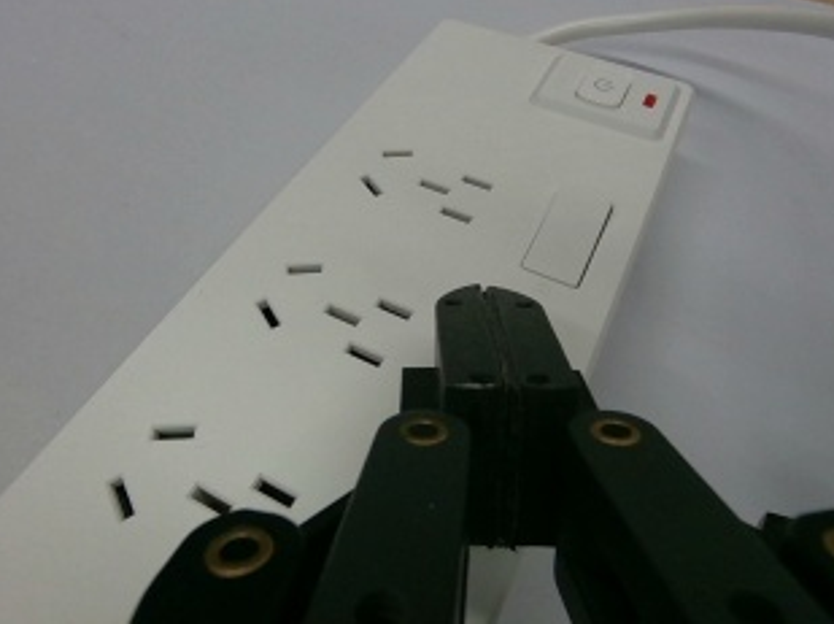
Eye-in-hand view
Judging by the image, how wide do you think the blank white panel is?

1.4cm

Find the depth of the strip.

12.4cm

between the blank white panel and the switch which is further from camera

The switch

